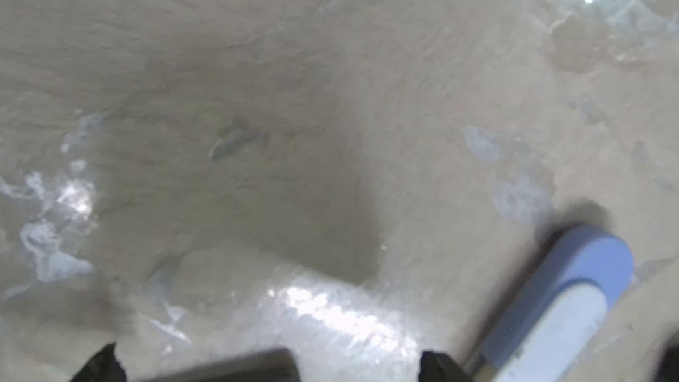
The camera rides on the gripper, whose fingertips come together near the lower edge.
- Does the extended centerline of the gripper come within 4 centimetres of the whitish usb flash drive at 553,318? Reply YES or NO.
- NO
